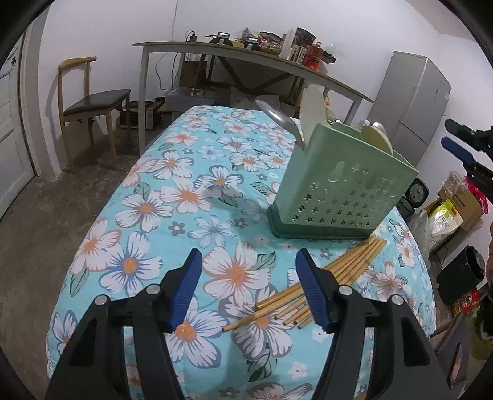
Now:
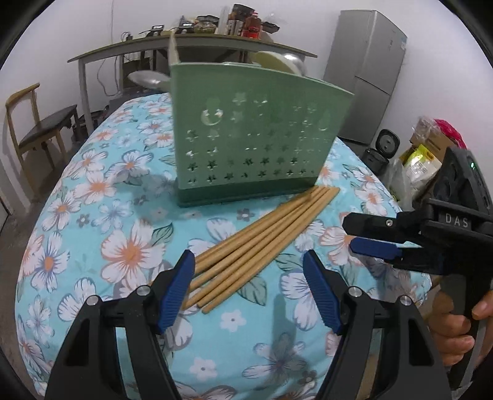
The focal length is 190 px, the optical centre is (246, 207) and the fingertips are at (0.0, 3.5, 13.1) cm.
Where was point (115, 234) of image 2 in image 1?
[218, 251]
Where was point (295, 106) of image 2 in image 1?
[384, 178]
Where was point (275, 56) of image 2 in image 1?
[377, 130]
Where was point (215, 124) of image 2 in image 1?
[334, 181]
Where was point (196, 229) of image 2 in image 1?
[293, 259]
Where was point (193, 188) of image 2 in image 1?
[293, 224]
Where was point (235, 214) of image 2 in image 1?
[319, 252]
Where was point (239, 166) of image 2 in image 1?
[332, 214]
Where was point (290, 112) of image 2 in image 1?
[379, 182]
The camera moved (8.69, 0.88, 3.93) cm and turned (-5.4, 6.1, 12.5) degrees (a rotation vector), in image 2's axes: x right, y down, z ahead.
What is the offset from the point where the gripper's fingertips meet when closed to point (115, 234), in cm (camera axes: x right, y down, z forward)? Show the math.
Match in image 1: (218, 251)
Lens distortion: too large to triangulate
Depth by eye ≈ 15.1 cm
Right of the camera ≈ -12.7 cm
Down from the camera ≈ 2.7 cm
From the fingertips = (right, down, depth) - fingertips = (-12.7, 2.7, 15.1) - (0.0, 3.5, 13.1) = (-12.7, -0.8, 2.0) cm
Is that point where the fingertips would close? no
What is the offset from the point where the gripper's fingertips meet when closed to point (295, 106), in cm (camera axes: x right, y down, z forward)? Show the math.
Match in image 1: (384, 178)
Lens distortion: too large to triangulate
Depth by eye ≈ 15.3 cm
Right of the camera ≈ 4.6 cm
Down from the camera ≈ -9.3 cm
From the fingertips = (right, down, depth) - fingertips = (4.6, -9.3, 15.3) - (0.0, 3.5, 13.1) = (4.6, -12.8, 2.2) cm
Is that point where the fingertips would close? no
